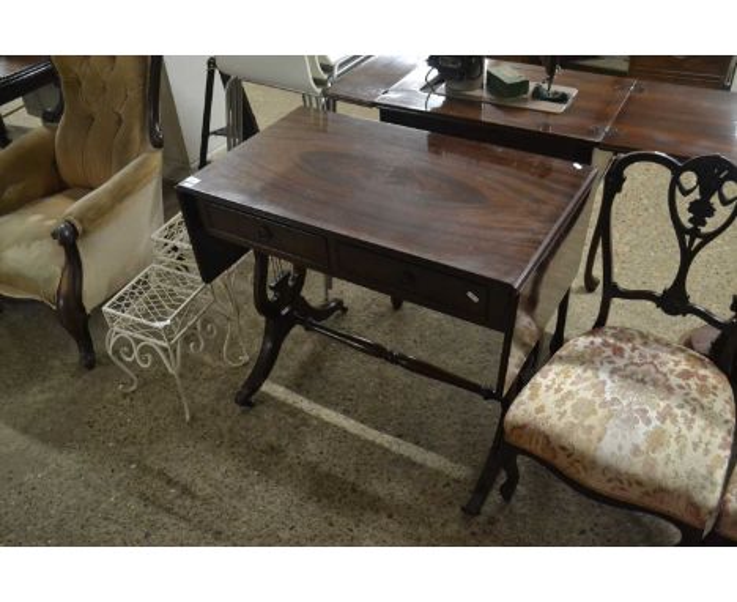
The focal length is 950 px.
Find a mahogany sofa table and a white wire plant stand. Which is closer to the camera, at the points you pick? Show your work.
Mahogany sofa table: pixel (391, 229), depth ≈ 201.3 cm
White wire plant stand: pixel (172, 312), depth ≈ 246.7 cm
Depths: 201.3 < 246.7
Closer: mahogany sofa table
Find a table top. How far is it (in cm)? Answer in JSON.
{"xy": [405, 191], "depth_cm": 211.4}
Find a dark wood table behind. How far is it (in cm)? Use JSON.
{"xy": [514, 120], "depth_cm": 242.9}
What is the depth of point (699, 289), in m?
2.82
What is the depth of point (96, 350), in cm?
277.8
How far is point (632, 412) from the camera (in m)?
2.00
